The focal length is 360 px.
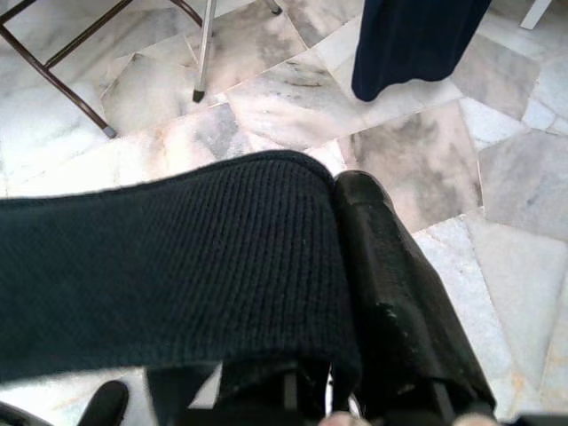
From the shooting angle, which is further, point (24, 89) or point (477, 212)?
point (24, 89)

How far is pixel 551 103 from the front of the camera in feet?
3.172

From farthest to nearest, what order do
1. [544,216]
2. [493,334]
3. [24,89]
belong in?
[24,89] → [544,216] → [493,334]

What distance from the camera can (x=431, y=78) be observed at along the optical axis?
96.1 cm

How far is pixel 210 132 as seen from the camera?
92.7 centimetres

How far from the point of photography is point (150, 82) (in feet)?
3.309

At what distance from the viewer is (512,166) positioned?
0.880 m

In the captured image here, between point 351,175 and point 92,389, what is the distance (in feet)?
2.607

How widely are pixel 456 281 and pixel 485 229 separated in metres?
0.150

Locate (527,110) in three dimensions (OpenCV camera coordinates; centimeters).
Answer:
(62.9, -26.1, 95.7)

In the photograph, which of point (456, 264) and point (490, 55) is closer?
point (456, 264)

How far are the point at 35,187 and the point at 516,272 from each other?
112.0 cm

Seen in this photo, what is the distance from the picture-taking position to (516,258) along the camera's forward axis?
779 mm

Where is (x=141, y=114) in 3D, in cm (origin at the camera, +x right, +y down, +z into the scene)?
(-39.6, -25.4, 95.7)

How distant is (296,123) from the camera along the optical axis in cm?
93.9

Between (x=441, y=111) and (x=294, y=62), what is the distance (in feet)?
1.417

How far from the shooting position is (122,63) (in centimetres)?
104.8

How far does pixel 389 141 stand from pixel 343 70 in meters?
0.272

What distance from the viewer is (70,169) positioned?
88.4 centimetres

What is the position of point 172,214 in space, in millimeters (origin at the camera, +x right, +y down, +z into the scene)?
(-23, 1, 72)

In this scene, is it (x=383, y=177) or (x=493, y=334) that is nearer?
(x=493, y=334)

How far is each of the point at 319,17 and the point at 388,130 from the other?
19.04 inches

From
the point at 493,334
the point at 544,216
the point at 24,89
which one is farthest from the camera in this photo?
the point at 24,89
